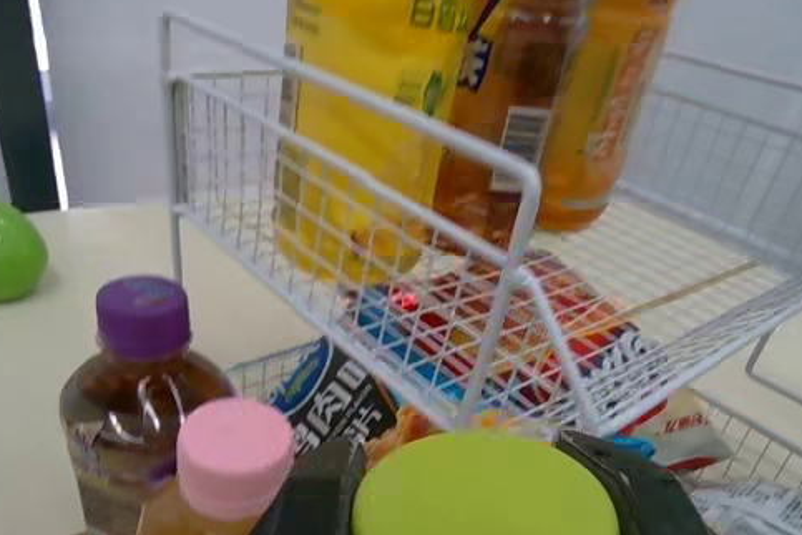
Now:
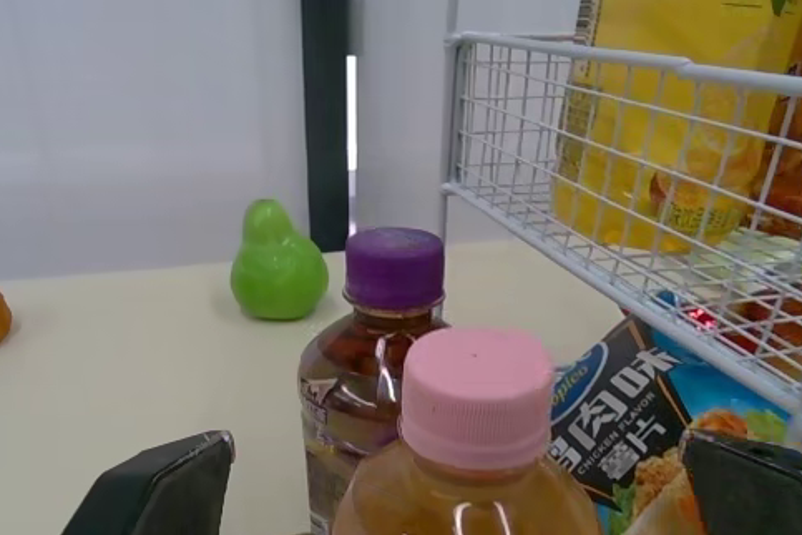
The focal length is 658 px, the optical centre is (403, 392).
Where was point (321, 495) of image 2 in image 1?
[98, 516]
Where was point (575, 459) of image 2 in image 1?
[315, 442]
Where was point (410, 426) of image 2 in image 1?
[188, 490]
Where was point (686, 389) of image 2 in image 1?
hidden
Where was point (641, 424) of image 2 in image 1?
[363, 412]
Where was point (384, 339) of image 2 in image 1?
[143, 383]
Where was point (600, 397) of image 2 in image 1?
[330, 388]
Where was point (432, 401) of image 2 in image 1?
[205, 475]
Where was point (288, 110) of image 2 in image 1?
out of view
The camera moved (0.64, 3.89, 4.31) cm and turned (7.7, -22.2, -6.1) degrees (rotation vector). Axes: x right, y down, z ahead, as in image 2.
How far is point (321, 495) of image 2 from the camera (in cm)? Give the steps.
Same point in image 1: (98, 516)
Lens distortion: small
Corrected for the turn = (98, 516) rotated by (-7.7, 22.2, 6.1) degrees = (353, 576)
Shift in y = 576 - 495 = 81 px
Pixels from centre = 576 - 392 = 184 px
Depth = (focal length * move down - pixels from centre * move ahead) / shift = (658 * 3.89 - 184 * 4.31) / 81 = (2559.62 - 793.04) / 81 = 1766.58 / 81 = 21.8 cm
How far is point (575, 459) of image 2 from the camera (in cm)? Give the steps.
Same point in image 1: (315, 442)
Lens distortion: small
Corrected for the turn = (315, 442) rotated by (-7.7, 22.2, 6.1) degrees = (565, 540)
Shift in y = 540 - 459 = 81 px
Pixels from centre = 540 - 392 = 148 px
Depth = (focal length * move down - pixels from centre * move ahead) / shift = (658 * 3.89 - 148 * 4.31) / 81 = (2559.62 - 637.88) / 81 = 1921.74 / 81 = 23.7 cm
